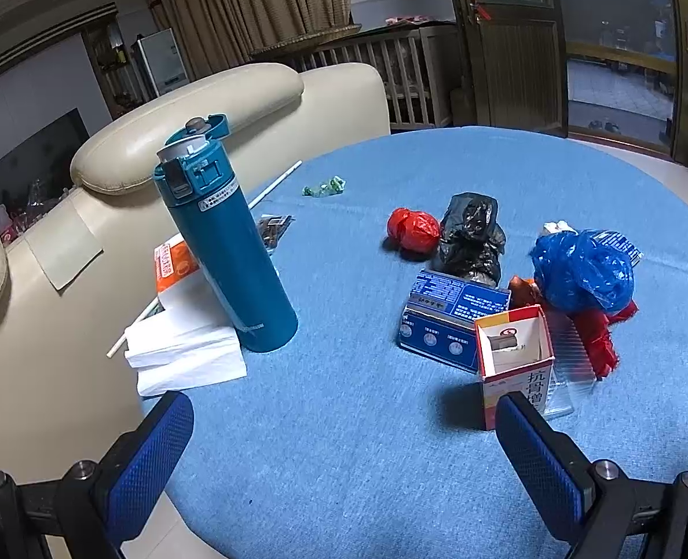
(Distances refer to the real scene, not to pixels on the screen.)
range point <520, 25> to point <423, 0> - 35.0 inches.
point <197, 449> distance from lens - 10.9 inches.
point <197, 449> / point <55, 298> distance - 15.2 inches.
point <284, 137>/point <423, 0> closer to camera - Point <284, 137>.
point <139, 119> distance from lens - 19.8 inches.
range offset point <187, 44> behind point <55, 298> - 111.4 inches.
